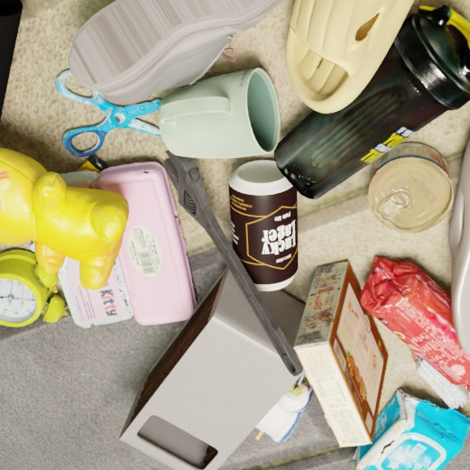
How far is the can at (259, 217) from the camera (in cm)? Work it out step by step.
Opposite edges: (261, 159), (265, 291)
Real size ≈ 14.1 cm
Apparent size = √((265 - 261)² + (291 - 159)²) = 132 px
Focal length ≈ 830 px
Depth = focal length · real size / apparent size = 830 · 14.1 / 132 = 88.7 cm
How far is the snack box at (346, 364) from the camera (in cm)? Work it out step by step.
Opposite edges: (310, 283), (373, 436)
Real size ≈ 18.0 cm
Apparent size = √((373 - 310)² + (436 - 283)²) = 165 px
Depth = focal length · real size / apparent size = 830 · 18.0 / 165 = 90.5 cm
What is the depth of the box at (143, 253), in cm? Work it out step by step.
Opposite edges: (143, 162), (144, 326)
Real size ≈ 18.5 cm
Apparent size = √((144 - 143)² + (326 - 162)²) = 164 px
Depth = focal length · real size / apparent size = 830 · 18.5 / 164 = 93.6 cm
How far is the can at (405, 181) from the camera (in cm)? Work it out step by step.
Opposite edges: (410, 141), (410, 232)
Real size ≈ 9.3 cm
Apparent size = 232 - 141 = 91 px
Depth = focal length · real size / apparent size = 830 · 9.3 / 91 = 84.8 cm
